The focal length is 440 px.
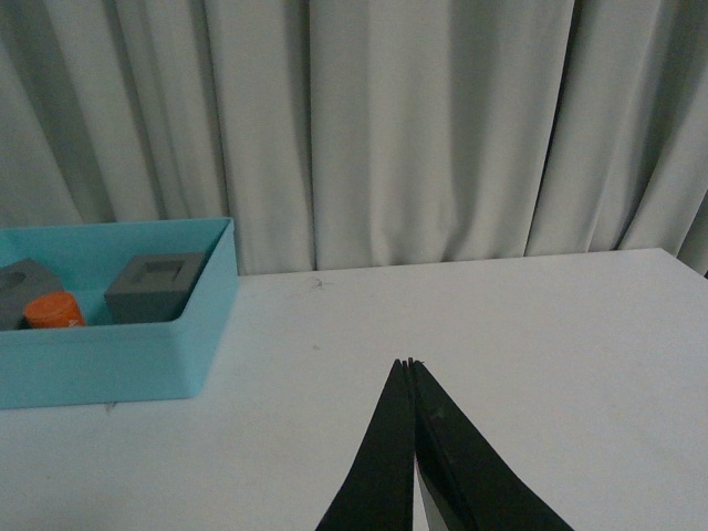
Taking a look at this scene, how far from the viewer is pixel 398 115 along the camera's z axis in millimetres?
552

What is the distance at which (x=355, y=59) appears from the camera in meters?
0.489

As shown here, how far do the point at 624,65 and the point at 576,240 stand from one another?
25.2 centimetres

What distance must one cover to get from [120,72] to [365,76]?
285 mm

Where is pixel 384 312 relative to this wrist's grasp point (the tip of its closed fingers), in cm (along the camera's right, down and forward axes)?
(3.1, 3.2, 47.5)

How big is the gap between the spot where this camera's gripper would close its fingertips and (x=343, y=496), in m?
0.040

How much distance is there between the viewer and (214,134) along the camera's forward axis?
0.548 metres

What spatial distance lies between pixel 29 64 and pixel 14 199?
0.572 ft

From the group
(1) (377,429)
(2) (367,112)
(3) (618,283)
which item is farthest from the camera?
(3) (618,283)

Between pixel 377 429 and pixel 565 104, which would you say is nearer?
pixel 377 429

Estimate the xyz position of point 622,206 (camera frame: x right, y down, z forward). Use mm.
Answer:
(408, -99, 667)

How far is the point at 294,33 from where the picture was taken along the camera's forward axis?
0.495 metres

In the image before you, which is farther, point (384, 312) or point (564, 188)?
point (564, 188)

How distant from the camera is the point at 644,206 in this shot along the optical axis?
65.1cm

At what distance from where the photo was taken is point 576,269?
0.654 m

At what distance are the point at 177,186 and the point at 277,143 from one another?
146 mm

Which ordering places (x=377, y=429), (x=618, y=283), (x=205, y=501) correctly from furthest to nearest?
(x=618, y=283) > (x=205, y=501) > (x=377, y=429)

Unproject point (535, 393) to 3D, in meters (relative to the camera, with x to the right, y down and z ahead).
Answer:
(0.186, 0.126, 0.449)

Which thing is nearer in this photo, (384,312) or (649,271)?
(384,312)

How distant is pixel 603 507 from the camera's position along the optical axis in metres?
0.345

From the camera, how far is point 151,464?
39.0 centimetres

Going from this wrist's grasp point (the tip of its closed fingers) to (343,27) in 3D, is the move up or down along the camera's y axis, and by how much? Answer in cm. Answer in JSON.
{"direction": "up", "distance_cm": 28.6}

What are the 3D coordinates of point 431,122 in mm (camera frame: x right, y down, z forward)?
(99, -191, 564)

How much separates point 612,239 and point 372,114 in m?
0.447

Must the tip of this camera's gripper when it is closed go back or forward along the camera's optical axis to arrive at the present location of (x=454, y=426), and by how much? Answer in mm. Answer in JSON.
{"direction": "back", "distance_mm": 25}

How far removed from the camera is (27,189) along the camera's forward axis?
0.572 m

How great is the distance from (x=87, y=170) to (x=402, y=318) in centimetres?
45.8
